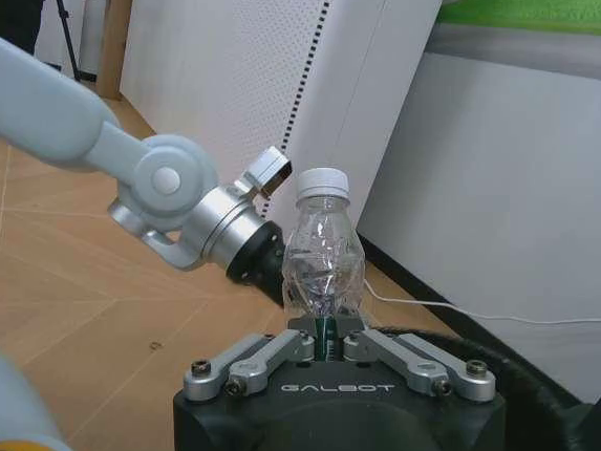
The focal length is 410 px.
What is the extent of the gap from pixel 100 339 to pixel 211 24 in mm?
1116

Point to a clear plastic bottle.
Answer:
(323, 255)

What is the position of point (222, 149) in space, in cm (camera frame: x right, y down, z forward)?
(-21.7, -21.3, 115.4)

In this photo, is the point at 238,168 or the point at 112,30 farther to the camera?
the point at 112,30

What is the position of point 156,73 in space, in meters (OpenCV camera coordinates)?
(-0.663, -0.700, 1.900)

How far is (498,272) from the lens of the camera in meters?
1.038

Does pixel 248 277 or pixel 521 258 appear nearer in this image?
pixel 248 277

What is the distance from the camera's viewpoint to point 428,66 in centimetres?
126.4

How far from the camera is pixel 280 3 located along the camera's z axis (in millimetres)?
939

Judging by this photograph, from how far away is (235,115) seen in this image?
1097 mm

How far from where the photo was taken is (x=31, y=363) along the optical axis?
0.616 m

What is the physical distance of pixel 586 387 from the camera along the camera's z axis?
860 millimetres

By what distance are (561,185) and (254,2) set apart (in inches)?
34.07

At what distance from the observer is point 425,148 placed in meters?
1.253

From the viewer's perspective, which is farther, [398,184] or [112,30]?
[112,30]

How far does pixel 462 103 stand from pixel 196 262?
101.9 cm

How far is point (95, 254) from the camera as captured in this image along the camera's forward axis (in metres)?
0.945

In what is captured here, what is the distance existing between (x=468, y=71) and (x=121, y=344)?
3.607 feet
